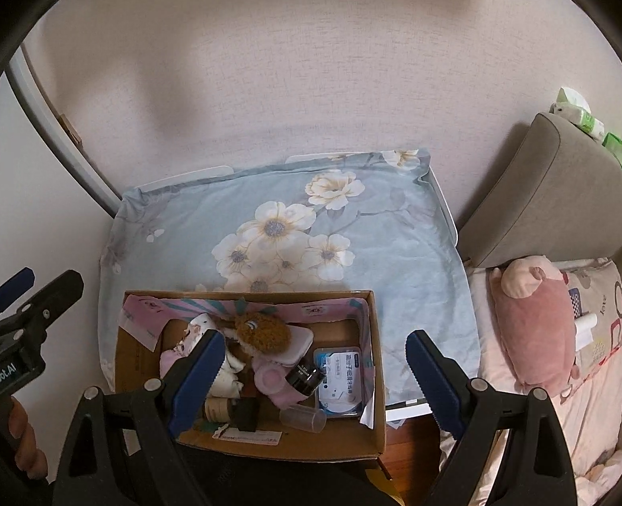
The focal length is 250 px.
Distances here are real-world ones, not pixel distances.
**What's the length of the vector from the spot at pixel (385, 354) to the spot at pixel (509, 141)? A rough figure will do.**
Around 46 cm

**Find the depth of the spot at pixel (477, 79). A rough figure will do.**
Around 25 cm

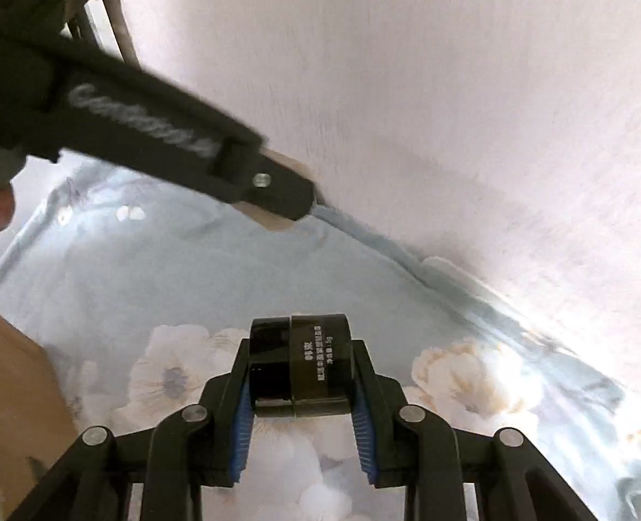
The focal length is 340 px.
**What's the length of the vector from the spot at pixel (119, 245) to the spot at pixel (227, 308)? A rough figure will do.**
Around 15 cm

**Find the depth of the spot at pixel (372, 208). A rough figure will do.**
Around 27 cm

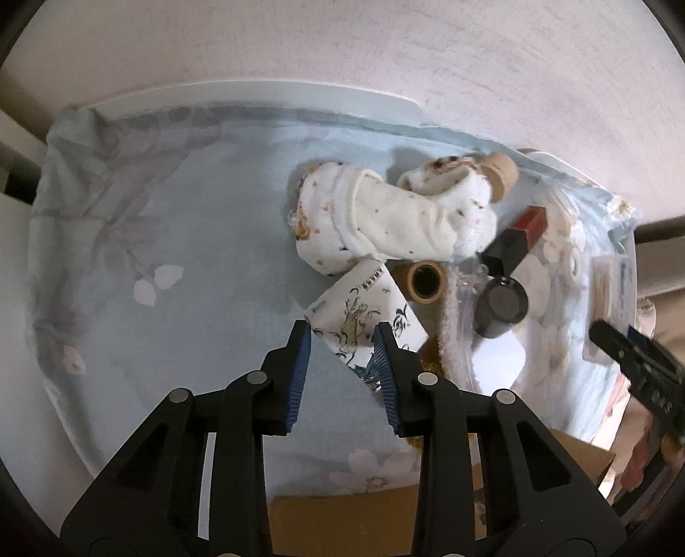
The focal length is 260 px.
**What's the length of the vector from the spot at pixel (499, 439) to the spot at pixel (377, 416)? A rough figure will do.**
Around 12 cm

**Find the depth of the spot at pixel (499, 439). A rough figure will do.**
Around 5 cm

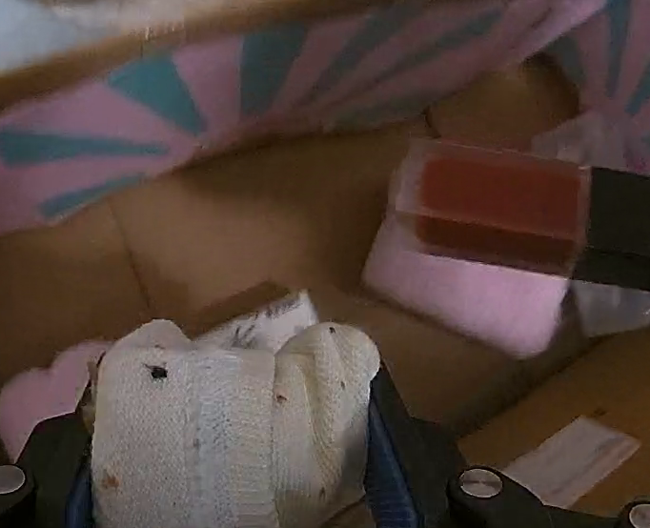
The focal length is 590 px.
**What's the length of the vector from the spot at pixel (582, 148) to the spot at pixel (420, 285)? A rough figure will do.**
Around 12 cm

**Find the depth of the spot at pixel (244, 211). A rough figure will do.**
Around 23 cm

